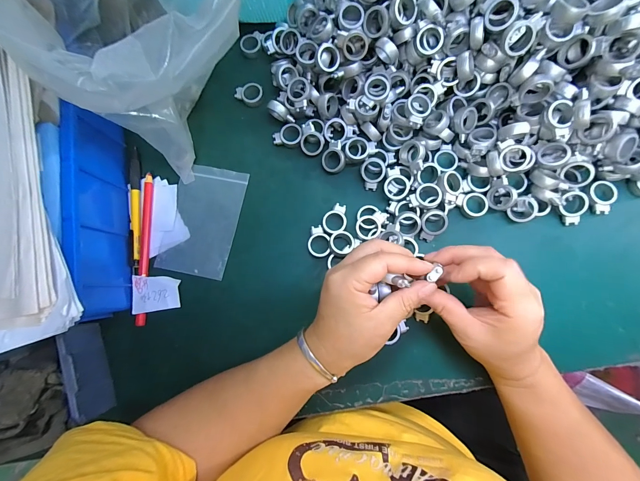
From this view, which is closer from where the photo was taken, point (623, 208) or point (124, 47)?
point (124, 47)

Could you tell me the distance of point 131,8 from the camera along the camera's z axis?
11.72 inches

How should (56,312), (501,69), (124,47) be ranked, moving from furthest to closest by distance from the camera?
(501,69)
(56,312)
(124,47)

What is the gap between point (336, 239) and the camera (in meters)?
0.303

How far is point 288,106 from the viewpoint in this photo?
318mm

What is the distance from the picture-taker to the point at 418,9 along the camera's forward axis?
27.3cm

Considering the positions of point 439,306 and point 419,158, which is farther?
point 419,158

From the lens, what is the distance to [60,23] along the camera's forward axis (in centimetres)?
25.3

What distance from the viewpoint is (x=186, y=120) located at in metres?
0.337

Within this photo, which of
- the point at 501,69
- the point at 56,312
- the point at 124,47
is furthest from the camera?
the point at 501,69

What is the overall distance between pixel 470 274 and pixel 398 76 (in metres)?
0.222

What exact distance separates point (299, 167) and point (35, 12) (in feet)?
0.790

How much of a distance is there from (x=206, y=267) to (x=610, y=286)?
415 mm

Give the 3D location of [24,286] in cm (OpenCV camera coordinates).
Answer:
(-21.7, 3.4, 20.9)

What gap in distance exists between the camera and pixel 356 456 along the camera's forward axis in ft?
0.710

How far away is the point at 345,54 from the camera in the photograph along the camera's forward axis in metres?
0.293

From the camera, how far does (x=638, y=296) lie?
0.280 metres

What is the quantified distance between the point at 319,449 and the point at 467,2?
40.7cm

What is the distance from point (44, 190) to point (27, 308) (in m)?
0.092

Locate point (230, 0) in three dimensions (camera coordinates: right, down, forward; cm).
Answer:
(-6.8, -18.3, 21.7)

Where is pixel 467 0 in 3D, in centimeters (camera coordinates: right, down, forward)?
(13.7, -22.2, 26.3)

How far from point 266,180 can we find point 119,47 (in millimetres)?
164
